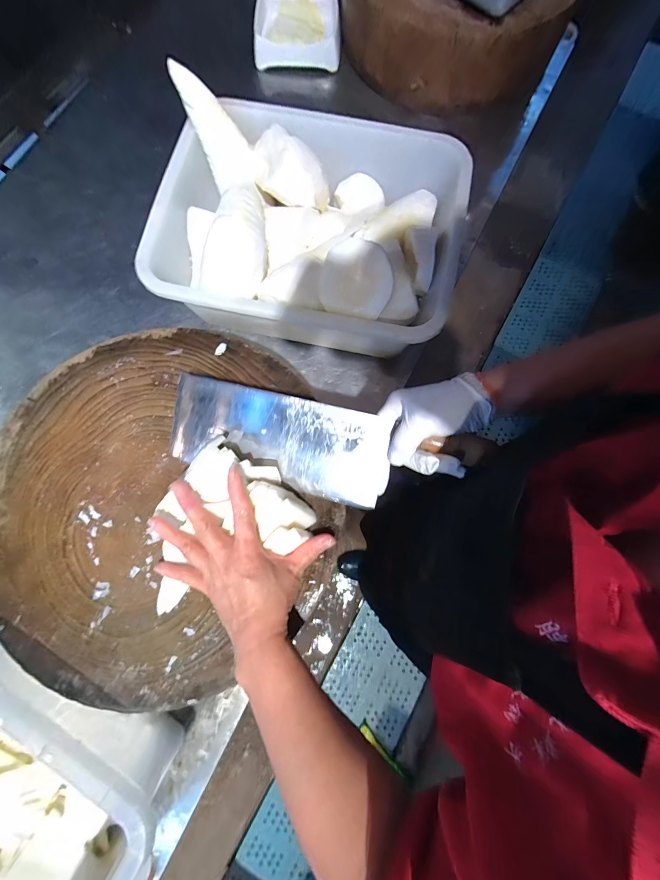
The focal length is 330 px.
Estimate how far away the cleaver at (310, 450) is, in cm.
37.5
